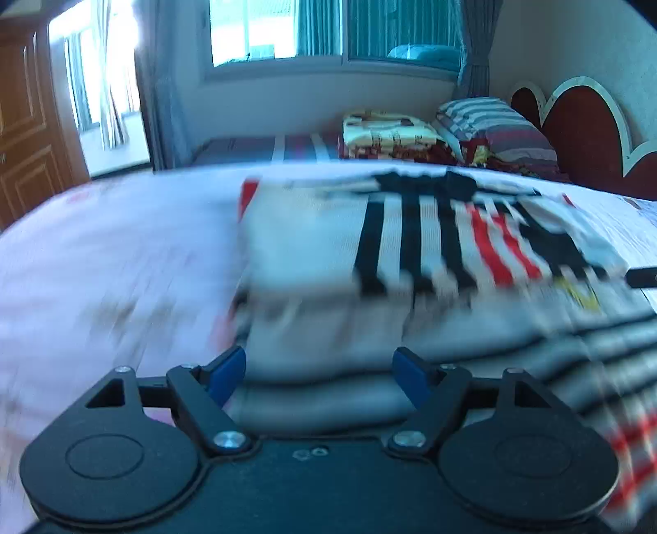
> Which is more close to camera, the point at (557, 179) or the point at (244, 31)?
point at (557, 179)
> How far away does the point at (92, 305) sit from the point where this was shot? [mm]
209
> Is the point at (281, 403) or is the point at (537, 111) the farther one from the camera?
point at (537, 111)
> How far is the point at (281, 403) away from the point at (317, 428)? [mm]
25
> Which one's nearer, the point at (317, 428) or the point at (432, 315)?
point at (317, 428)
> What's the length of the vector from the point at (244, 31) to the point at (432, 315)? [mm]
1949
